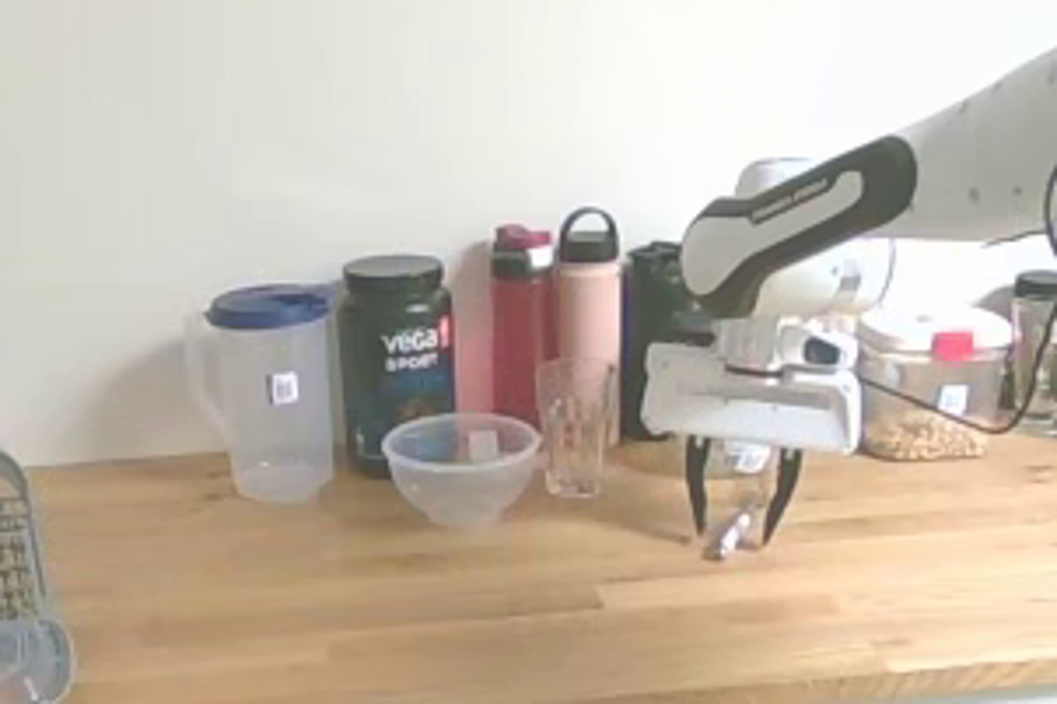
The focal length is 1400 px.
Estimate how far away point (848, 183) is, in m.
1.000
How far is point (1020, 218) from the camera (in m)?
0.937
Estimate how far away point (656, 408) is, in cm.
131.6
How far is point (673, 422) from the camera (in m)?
1.313
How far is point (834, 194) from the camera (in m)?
1.011
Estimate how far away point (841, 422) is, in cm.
125.6
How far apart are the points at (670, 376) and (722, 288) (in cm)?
19.2
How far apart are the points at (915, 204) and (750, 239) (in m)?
0.147
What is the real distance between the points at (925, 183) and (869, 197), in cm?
3.9
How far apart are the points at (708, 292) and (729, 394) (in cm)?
18.1
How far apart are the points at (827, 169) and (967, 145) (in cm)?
10.7
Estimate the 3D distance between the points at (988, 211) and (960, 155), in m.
0.042
